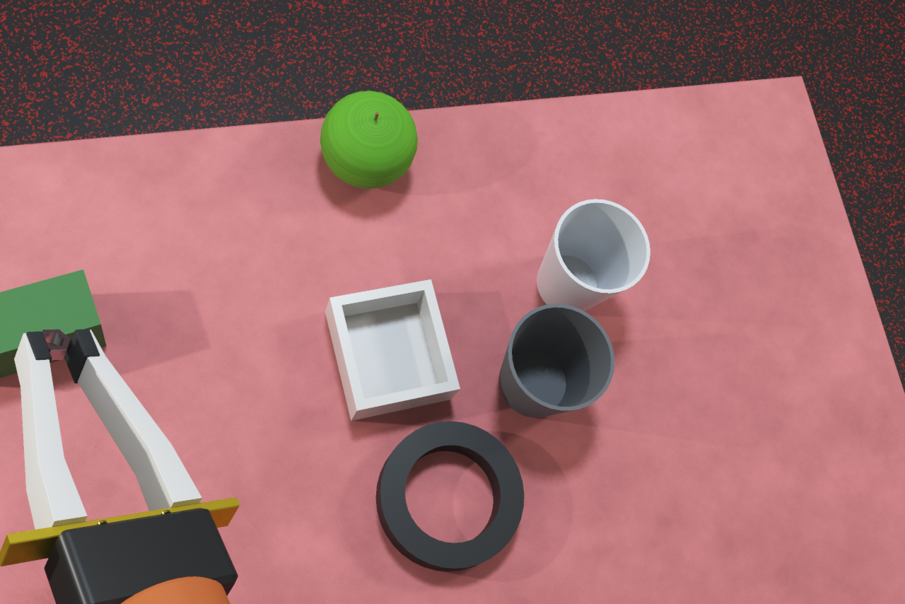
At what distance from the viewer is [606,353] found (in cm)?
90.0

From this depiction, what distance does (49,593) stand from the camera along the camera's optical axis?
2.717 feet

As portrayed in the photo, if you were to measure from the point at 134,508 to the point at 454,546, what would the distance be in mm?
243

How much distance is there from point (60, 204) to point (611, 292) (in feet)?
1.466

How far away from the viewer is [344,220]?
970 millimetres

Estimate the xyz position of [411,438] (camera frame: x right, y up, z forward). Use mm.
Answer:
(-32, -107, 897)

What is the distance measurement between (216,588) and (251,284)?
0.416m

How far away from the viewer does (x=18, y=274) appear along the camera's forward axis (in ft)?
2.944

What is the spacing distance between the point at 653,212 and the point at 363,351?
300 mm

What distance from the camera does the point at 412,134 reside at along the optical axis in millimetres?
941

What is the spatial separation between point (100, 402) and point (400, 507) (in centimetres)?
30.4

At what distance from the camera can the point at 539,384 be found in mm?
955

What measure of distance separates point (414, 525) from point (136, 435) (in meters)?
0.310

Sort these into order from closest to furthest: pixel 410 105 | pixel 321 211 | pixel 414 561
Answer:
pixel 414 561 < pixel 321 211 < pixel 410 105

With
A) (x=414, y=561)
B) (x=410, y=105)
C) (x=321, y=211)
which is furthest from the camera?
(x=410, y=105)

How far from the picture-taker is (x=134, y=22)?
69.66 inches

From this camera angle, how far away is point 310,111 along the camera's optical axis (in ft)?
5.852

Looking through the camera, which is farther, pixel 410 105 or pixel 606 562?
pixel 410 105

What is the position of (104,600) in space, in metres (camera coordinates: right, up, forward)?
(-0.161, -0.138, 0.530)

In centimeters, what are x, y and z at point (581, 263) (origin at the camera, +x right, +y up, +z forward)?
(11.3, 3.4, 99.9)

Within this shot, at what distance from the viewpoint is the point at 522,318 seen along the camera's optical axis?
0.888m
